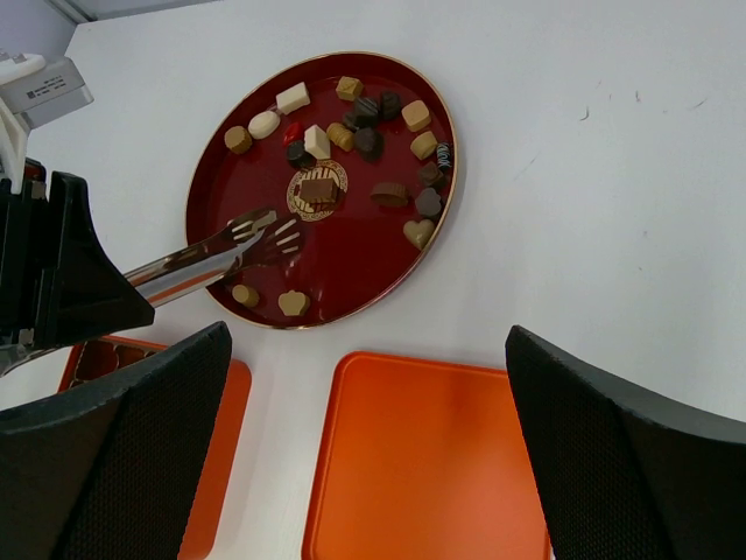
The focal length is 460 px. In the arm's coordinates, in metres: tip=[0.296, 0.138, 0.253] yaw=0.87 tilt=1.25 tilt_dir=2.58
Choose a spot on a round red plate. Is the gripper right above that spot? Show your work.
Round red plate: pixel (356, 256)
Where the gripper would land: (483, 399)
Error right in the picture: about -0.107 m
Error up in the picture: about 0.133 m
Picture right, in the arm's axes = (cos(yaw), sin(yaw)) = (cos(0.87), sin(0.87)) = (0.645, 0.764)
Picture up, in the arm's axes = (-sin(yaw), cos(yaw)) = (-0.764, 0.645)
Move = error right * picture right + error up * picture up = -0.107 * (0.645, 0.764) + 0.133 * (-0.764, 0.645) = (-0.171, 0.004) m
New position = tip + move = (0.296, 0.138) + (-0.171, 0.004) = (0.125, 0.142) m
Distance to move = sqrt((-0.171)^2 + 0.004^2) = 0.171 m
Lined up (within 0.02 m)? 0.171 >= 0.02, so no
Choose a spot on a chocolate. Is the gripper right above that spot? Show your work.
Chocolate: pixel (368, 140)
Where the gripper would land: (483, 399)
Error right in the picture: about -0.088 m
Error up in the picture: about 0.245 m
Picture right, in the arm's axes = (cos(yaw), sin(yaw)) = (cos(0.87), sin(0.87)) = (0.645, 0.764)
Picture up, in the arm's axes = (-sin(yaw), cos(yaw)) = (-0.764, 0.645)
Move = error right * picture right + error up * picture up = -0.088 * (0.645, 0.764) + 0.245 * (-0.764, 0.645) = (-0.244, 0.091) m
New position = tip + move = (0.296, 0.138) + (-0.244, 0.091) = (0.052, 0.229) m
Distance to move = sqrt((-0.244)^2 + 0.091^2) = 0.260 m
Lined up (within 0.02 m)? 0.260 >= 0.02, so no
